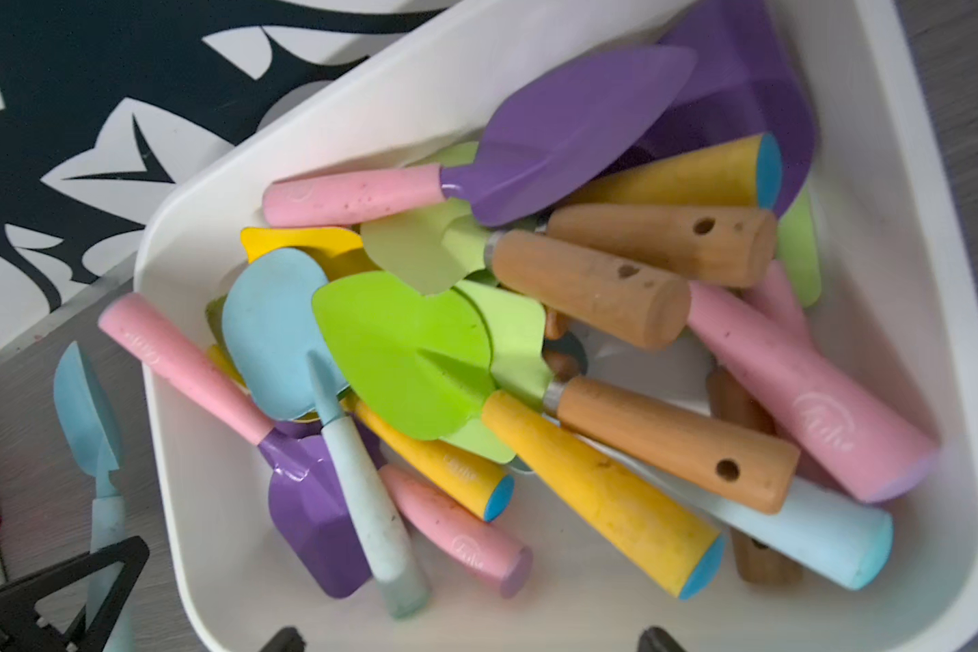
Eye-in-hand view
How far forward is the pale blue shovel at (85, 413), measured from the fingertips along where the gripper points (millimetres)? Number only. 195
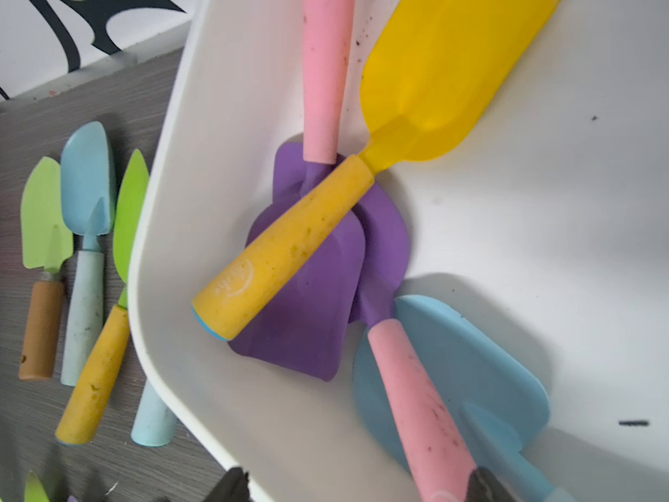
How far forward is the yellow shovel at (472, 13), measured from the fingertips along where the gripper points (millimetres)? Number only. 117
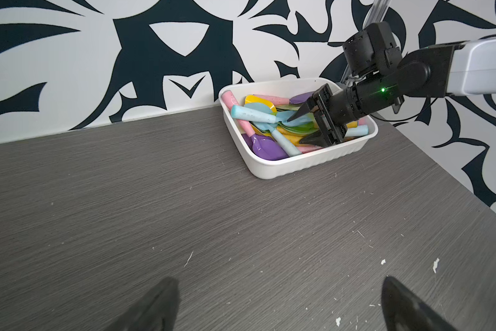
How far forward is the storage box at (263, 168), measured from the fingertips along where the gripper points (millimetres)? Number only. 296
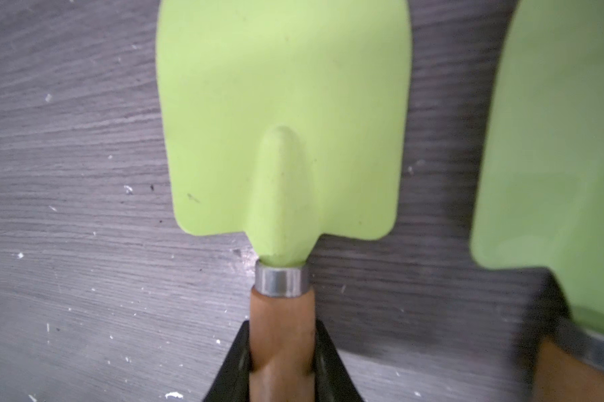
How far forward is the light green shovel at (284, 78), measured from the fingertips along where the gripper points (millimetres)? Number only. 12
